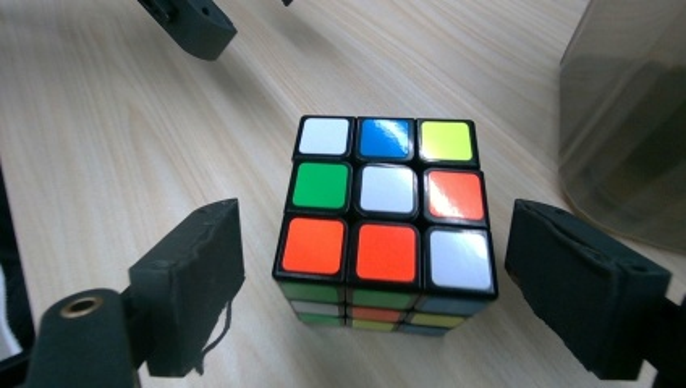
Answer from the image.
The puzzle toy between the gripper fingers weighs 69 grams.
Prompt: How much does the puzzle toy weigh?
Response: The puzzle toy weighs 69 grams.

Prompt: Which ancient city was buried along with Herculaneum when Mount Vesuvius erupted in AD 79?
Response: Pompeii

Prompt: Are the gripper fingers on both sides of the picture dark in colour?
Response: Yes, the fingers on both sides are black.

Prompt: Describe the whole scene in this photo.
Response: A scrambled puzzle cube with colourful squares sits on a light wooden surface between two black gripper fingers. A smooth greyish object stands at the right edge, and a dark object is partly visible at the top left.

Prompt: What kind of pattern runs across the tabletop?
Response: Pale wood grain

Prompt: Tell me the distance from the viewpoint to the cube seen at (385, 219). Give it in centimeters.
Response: The camera's distance to the cube seen at (385, 219) comes out to 8.1 cm.

